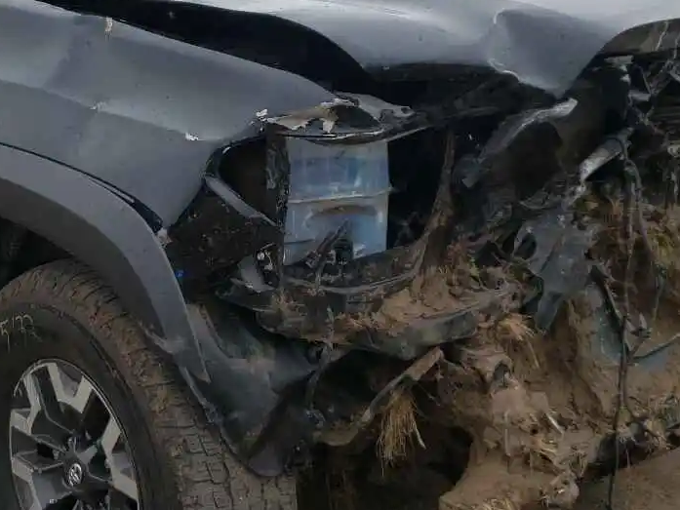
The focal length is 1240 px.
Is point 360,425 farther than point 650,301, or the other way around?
point 650,301

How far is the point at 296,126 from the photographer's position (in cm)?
224

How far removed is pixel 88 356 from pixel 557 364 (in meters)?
1.05

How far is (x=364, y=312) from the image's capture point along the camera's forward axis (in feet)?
7.68

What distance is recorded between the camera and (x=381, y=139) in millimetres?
2344

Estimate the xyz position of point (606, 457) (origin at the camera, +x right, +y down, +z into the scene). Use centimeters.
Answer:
(59, 45, 291)

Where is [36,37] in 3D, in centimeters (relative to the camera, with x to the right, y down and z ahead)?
(-67, -48, 267)

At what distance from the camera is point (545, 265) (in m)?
2.60

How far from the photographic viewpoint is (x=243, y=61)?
2345 mm

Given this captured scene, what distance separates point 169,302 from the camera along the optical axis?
7.55 ft

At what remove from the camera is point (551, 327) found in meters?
2.82

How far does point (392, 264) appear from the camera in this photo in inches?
94.7

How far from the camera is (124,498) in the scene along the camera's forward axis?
8.74 feet

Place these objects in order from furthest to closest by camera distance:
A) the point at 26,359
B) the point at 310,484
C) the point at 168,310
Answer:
the point at 310,484
the point at 26,359
the point at 168,310

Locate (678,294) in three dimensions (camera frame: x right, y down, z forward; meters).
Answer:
(0.82, 0.09, 3.18)

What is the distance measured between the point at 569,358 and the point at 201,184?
104cm

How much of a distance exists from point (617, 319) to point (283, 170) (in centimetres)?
101

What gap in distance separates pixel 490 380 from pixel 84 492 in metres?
0.94

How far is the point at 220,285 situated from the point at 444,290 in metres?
0.46

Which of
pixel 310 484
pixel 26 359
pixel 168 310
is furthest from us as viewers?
pixel 310 484

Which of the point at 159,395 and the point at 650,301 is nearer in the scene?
the point at 159,395

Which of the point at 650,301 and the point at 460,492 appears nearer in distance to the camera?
the point at 460,492

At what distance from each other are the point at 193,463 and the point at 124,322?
1.03ft
